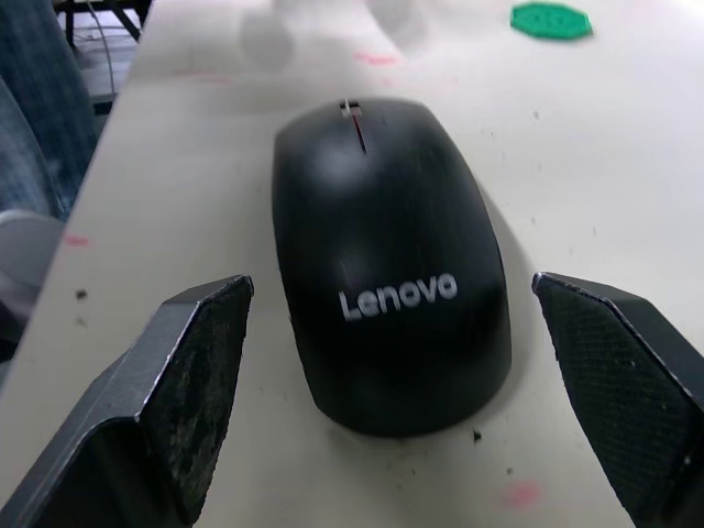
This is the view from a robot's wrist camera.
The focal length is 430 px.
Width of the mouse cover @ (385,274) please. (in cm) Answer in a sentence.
The mouse cover @ (385,274) measures 6.1 centimetres across.
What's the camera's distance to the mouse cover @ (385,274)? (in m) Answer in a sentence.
Relative to the camera, the mouse cover @ (385,274) sits at a depth of 0.103 metres.
